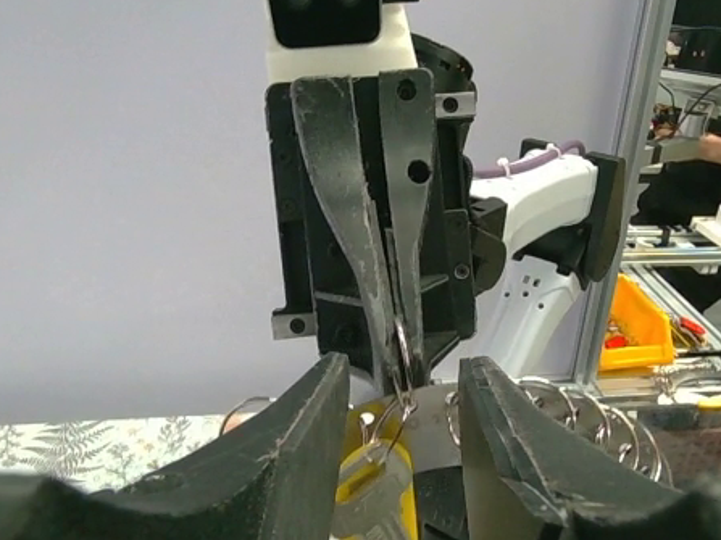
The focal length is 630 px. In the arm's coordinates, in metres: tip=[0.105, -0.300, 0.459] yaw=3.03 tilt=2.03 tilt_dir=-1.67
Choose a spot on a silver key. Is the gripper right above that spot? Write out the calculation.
Silver key: at (373, 484)
Going straight down, the gripper lands at: (397, 419)
Gap right in the picture ≈ -0.006 m
Gap up in the picture ≈ -0.011 m
Picture right, in the arm's axes = (cos(yaw), sin(yaw)) = (cos(3.03), sin(3.03)) = (-0.994, 0.111)
Picture up, in the arm's axes = (-sin(yaw), cos(yaw)) = (-0.111, -0.994)
Move = gap right * picture right + gap up * picture up = -0.006 * (-0.994, 0.111) + (-0.011) * (-0.111, -0.994) = (0.007, 0.010) m
New position = tip + move = (0.105, -0.300) + (0.007, 0.010) = (0.112, -0.290) m
Length of the move = sqrt(0.007^2 + 0.010^2) = 0.012 m
Lined up (within 0.02 m)? 0.012 < 0.02, so yes
